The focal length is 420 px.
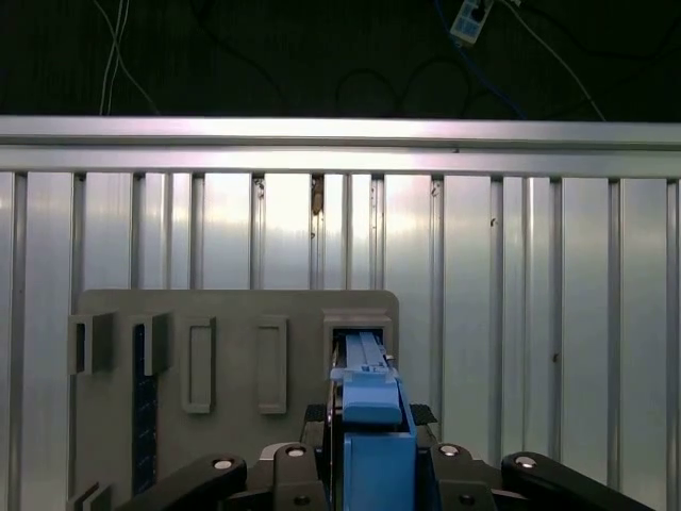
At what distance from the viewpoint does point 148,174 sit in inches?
11.12

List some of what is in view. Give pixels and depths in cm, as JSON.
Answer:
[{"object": "memory stick", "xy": [138, 394], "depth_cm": 25.0}]

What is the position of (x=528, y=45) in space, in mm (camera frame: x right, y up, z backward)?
(509, 575, -1119)

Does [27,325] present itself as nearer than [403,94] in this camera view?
Yes

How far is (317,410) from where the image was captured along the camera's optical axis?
0.150 meters

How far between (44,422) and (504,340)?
312 millimetres

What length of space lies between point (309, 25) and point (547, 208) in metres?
1.051

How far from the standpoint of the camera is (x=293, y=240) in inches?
11.09

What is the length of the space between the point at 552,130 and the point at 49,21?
4.525 ft

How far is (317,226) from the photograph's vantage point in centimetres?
28.7

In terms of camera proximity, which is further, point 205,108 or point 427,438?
point 205,108

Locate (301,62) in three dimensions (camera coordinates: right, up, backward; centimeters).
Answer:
(-9.6, 52.8, -112.0)

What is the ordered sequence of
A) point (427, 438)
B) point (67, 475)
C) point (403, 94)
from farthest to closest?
point (403, 94) > point (67, 475) > point (427, 438)

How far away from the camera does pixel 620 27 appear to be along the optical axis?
1.125 m

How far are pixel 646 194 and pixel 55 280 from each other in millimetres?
402

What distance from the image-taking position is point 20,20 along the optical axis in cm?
113.5

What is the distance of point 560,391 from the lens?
0.281 meters

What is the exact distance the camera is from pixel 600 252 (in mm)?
283
